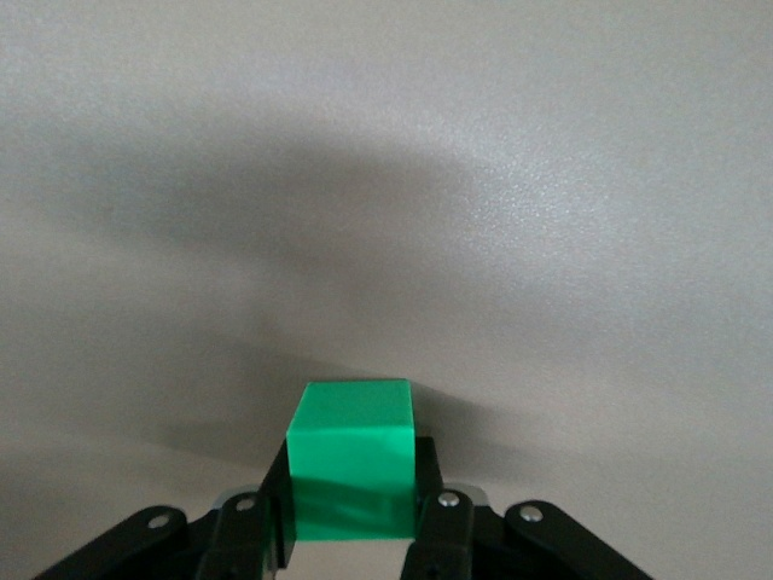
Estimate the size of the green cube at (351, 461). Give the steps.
Real size ≈ 4.6 cm
Edges: (349, 382), (354, 539)
Size in the image = √((354 - 349)² + (539 - 382)²) = 157 px
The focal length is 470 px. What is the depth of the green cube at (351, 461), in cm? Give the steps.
Distance from the camera = focal length × real size / size in the image = 470 × 4.6 / 157 = 13.8 cm
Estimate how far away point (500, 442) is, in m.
0.159
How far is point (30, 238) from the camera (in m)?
0.149
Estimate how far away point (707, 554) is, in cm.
16.6
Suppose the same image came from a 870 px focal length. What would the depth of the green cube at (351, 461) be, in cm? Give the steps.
Distance from the camera = focal length × real size / size in the image = 870 × 4.6 / 157 = 25.5 cm
